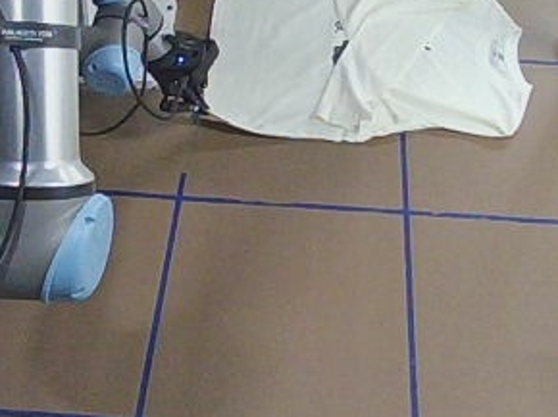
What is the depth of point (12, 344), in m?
1.089
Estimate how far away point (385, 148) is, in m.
1.315
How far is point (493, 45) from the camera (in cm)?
147.0
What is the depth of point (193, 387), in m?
1.051
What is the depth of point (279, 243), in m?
1.196
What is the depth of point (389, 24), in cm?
150.8
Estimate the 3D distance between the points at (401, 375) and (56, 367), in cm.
51.6
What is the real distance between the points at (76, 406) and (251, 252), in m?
0.364
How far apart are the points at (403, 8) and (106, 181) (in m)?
0.750
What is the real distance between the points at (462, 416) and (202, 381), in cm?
38.2
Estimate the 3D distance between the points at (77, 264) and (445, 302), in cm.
63.6
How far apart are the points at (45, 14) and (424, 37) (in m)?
0.992
